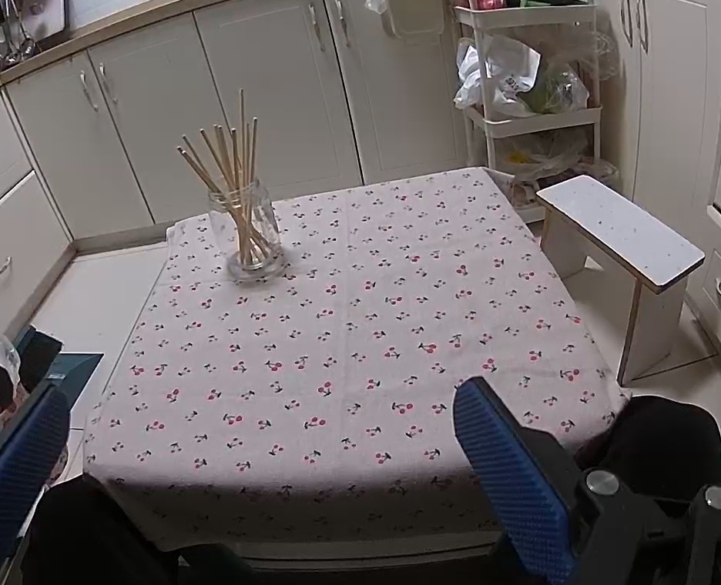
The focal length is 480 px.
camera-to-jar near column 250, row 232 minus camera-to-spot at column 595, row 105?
-0.510 m
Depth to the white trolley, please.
1.029 m
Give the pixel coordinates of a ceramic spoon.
Not in this picture
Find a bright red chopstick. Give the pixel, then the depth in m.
Not in view
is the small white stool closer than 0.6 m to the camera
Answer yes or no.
No
